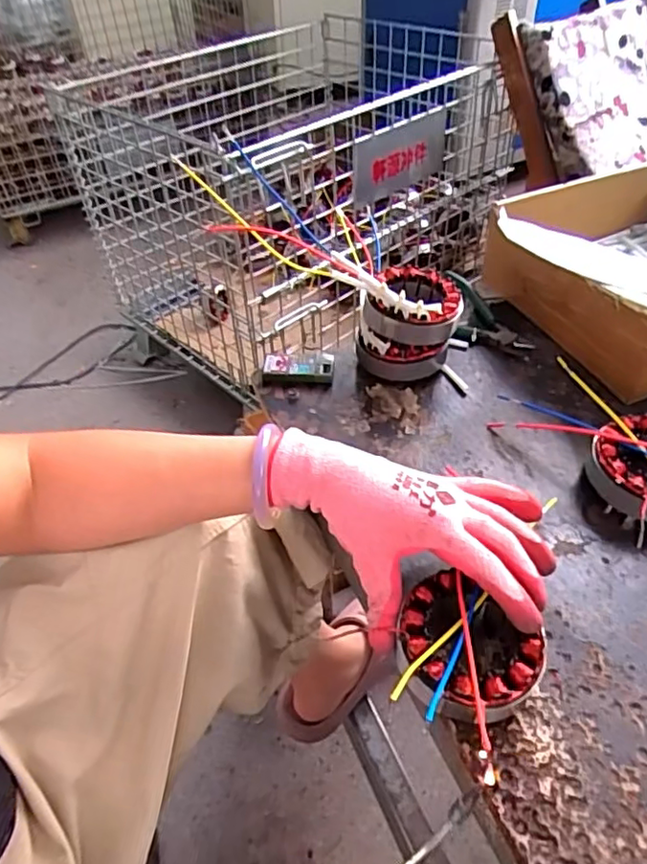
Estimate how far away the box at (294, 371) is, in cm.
58.6
